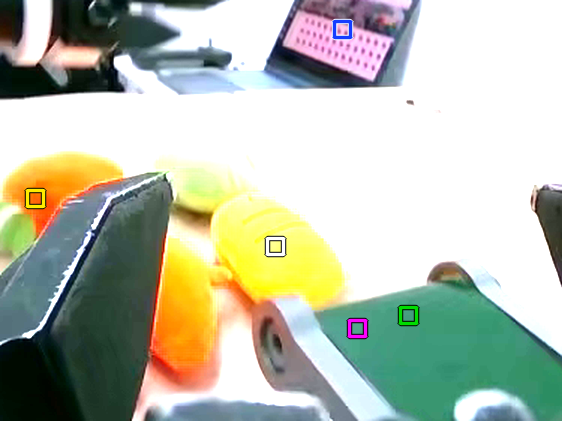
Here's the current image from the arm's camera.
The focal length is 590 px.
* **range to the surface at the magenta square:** 0.261 meters
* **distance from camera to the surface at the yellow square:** 0.361 meters
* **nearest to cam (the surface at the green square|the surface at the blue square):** The surface at the green square
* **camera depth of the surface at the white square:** 0.350 meters
